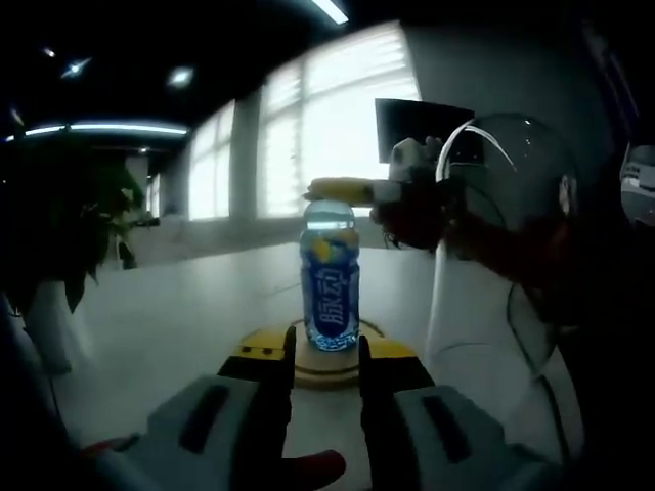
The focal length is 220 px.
Estimate the camera's range to the round wooden coaster located at [328, 368].
(1) 11 cm
(2) 21 cm
(2) 21 cm
Compute the depth of the spot at [204, 314] in camera coordinates.
(1) 35 cm
(2) 20 cm
(1) 35 cm
Report the depth value at the spot at [190, 213].
(1) 336 cm
(2) 193 cm
(3) 111 cm
(4) 64 cm
(1) 336 cm
how far away is the spot at [178, 182] from the camera in this shot
(1) 367 cm
(2) 205 cm
(1) 367 cm
Is it the case that the spot at [499, 194] lies farther from the camera than the spot at [208, 125]?
(1) Yes
(2) No
(2) No
So how far away from us is the spot at [247, 264] in this picture?
(1) 172 cm
(2) 37 cm
(3) 80 cm
(4) 17 cm
(3) 80 cm
What's the distance from my viewpoint to the spot at [209, 305]?
(1) 40 cm
(2) 19 cm
(1) 40 cm
